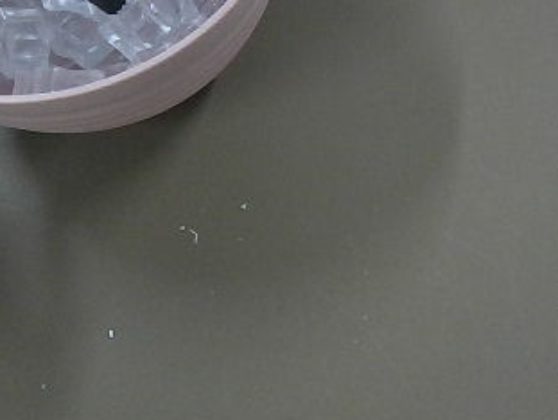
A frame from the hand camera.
[request] how far away is the spot at pixel (121, 203) from the camera in this shot
Give it in centimetres.
[reply] 39.2
[request] Is it the spot at pixel (212, 35) or the spot at pixel (463, 196) that's farther from the camera?
[reply] spot at pixel (463, 196)
[request] Depth to the spot at pixel (162, 33), please. Give it in centimetres.
[reply] 36.0
